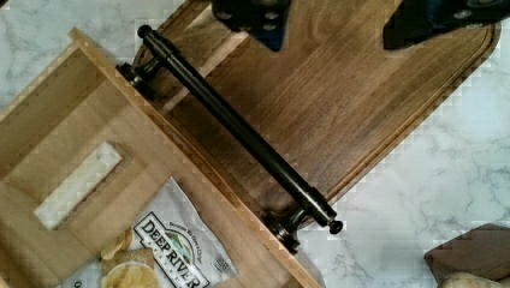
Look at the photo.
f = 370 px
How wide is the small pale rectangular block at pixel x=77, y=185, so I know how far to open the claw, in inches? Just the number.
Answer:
1.2
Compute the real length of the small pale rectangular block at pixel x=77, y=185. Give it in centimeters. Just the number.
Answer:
11.8
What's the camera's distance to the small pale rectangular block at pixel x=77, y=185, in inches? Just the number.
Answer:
16.4
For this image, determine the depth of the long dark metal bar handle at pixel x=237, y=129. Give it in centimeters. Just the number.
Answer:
38.4
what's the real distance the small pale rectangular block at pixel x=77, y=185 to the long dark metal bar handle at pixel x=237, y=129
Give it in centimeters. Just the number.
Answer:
19.4
